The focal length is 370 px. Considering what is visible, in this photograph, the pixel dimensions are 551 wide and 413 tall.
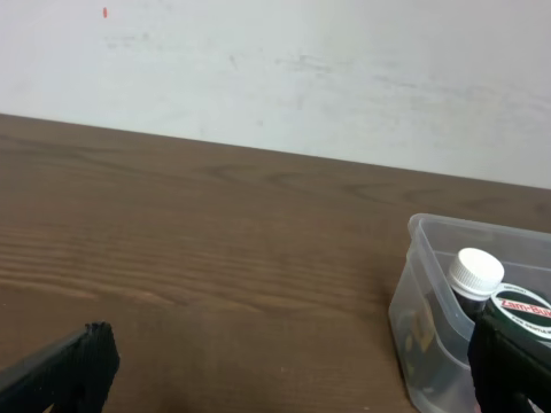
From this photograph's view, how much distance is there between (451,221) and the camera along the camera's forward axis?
30.2 centimetres

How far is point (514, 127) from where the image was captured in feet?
2.009

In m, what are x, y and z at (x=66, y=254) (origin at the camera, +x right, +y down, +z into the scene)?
(-0.193, 0.044, 0.346)

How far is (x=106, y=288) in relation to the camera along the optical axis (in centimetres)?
31.8

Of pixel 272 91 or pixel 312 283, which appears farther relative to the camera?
pixel 272 91

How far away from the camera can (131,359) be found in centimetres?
26.7

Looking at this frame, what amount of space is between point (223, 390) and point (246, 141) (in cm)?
42.6

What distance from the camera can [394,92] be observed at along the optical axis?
0.577 meters

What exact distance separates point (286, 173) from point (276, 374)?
1.089 ft

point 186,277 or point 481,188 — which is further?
point 481,188

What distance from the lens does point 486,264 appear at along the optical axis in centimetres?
23.3

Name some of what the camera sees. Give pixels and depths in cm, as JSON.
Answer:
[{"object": "pale wall", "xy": [258, 57], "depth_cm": 54.6}]

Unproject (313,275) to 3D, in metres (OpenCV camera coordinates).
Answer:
(0.039, 0.070, 0.374)

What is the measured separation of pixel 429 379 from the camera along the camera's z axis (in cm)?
25.0

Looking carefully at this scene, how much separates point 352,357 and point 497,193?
474mm

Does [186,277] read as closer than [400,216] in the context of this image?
Yes

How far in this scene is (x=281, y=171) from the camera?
1.847 ft

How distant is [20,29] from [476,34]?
64.8 centimetres
